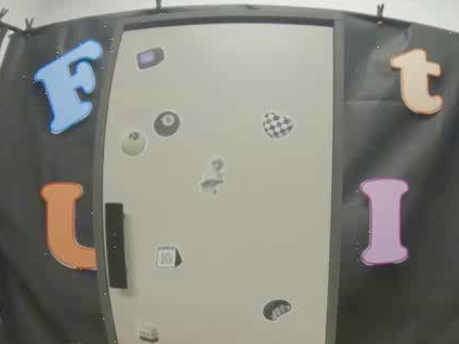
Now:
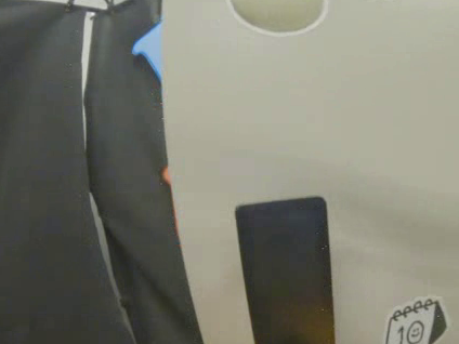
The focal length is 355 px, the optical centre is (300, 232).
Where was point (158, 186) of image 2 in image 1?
[36, 201]
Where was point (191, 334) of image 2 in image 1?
[50, 329]
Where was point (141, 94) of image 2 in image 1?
[33, 117]
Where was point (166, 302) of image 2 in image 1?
[31, 300]
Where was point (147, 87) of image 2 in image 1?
[40, 112]
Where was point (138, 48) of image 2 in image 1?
[40, 75]
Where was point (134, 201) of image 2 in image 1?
[13, 210]
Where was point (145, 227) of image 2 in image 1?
[19, 233]
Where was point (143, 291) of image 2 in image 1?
[13, 290]
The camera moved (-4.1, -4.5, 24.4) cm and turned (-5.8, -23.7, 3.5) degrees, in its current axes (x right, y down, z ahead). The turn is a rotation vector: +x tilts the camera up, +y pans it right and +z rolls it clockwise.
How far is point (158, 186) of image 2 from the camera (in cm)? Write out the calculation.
Same point in image 1: (36, 201)
Lens distortion: too large to triangulate
Depth by eye ≈ 93.1 cm
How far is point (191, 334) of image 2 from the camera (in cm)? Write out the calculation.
Same point in image 1: (50, 329)
Lens distortion: too large to triangulate
Depth by eye ≈ 95.3 cm
